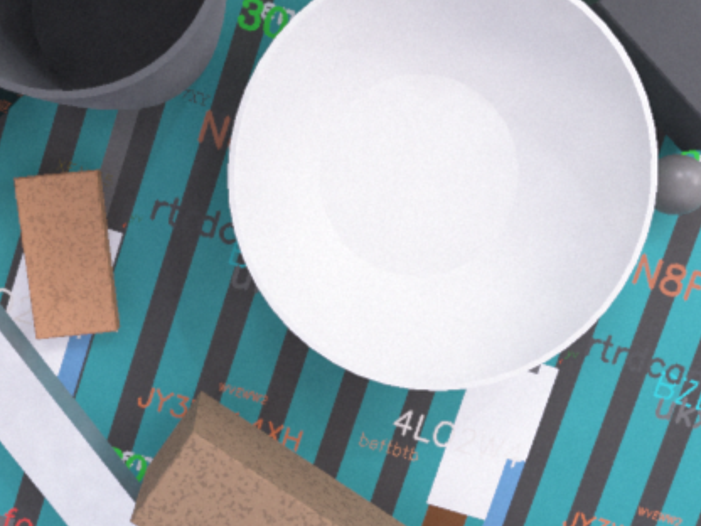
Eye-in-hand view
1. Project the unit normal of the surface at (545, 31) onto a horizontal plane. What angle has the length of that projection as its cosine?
37°
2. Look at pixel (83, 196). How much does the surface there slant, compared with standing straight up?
90°
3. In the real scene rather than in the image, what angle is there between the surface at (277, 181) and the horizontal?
35°
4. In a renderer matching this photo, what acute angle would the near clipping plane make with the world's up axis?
78°
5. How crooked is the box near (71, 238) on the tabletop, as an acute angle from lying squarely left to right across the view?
85°
